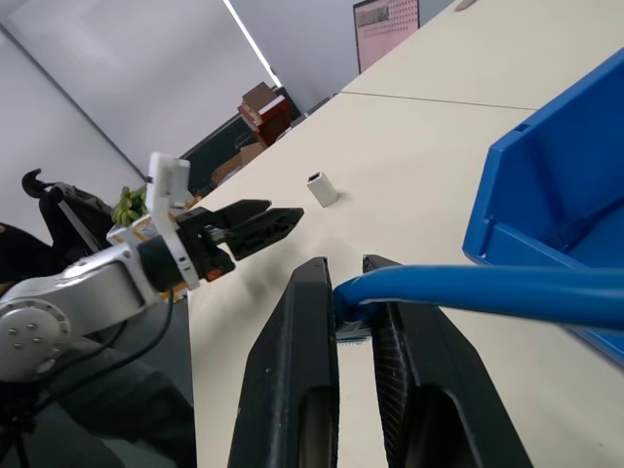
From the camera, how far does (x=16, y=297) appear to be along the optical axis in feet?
0.938

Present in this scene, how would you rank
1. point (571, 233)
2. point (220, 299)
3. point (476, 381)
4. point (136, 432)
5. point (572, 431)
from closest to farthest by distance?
1. point (476, 381)
2. point (572, 431)
3. point (571, 233)
4. point (220, 299)
5. point (136, 432)

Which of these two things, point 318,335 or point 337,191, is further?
point 337,191

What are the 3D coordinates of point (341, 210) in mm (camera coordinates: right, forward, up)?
(37, 405, 28)

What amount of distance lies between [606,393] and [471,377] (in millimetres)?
156

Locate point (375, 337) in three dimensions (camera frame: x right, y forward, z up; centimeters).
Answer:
(1.4, 8.0, -2.1)

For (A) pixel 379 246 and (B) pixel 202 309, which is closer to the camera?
(A) pixel 379 246

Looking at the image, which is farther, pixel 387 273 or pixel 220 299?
pixel 220 299

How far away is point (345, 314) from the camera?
81 millimetres

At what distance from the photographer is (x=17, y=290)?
0.302 metres

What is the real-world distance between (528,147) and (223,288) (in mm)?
318

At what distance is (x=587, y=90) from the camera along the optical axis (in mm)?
194

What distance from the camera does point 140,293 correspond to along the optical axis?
0.317 meters

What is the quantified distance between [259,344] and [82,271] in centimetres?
28.7

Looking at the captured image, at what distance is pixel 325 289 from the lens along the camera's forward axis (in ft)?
0.250

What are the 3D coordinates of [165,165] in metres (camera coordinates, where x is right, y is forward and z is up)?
(-0.109, 0.299, 0.056)

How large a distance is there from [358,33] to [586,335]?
104.5 centimetres

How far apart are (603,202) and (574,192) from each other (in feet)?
0.080

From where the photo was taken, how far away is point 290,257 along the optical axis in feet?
1.287

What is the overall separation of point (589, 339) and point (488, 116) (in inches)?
10.78

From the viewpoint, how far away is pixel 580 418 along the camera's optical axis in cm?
16.6

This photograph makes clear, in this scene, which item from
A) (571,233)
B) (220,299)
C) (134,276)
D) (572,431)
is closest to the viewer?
(572,431)

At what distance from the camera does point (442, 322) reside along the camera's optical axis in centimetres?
7.0
